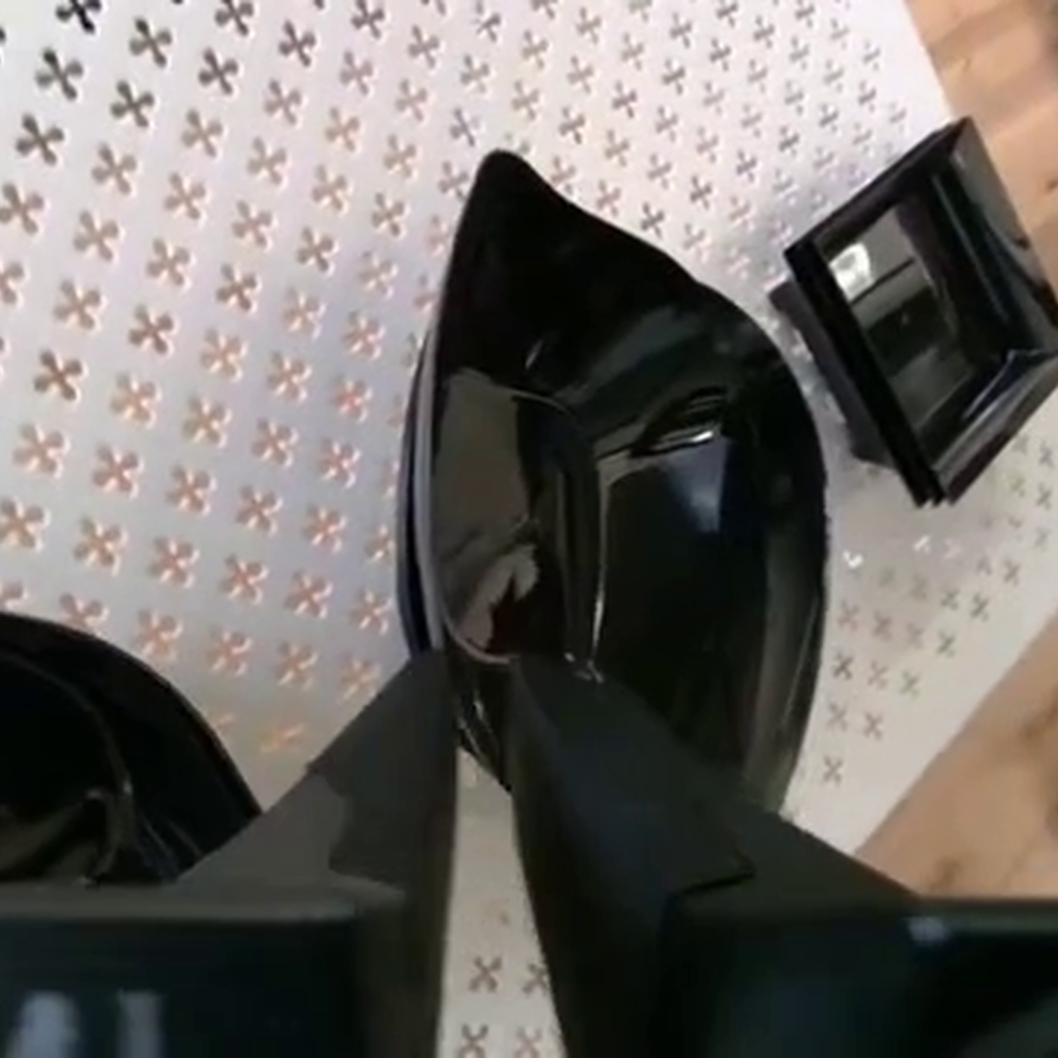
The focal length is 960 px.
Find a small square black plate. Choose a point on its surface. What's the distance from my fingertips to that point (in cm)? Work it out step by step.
Where the fingertips would meet: pixel (500, 703), depth ≈ 11.0 cm
Small square black plate: pixel (918, 304), depth ≈ 20.8 cm
Ahead = object depth - fingertip depth = 20.8 - 11.0 = 9.8 cm
Right of the fingertips ≈ 10.1 cm
Down from the fingertips ≈ -7.0 cm
Total distance = √(ahead² + right² + down²) = √(9.8² + 10.1² + (-7.0)²) = 15.7 cm
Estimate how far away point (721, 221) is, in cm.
20.3
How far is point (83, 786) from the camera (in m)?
0.126
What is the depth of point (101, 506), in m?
0.142
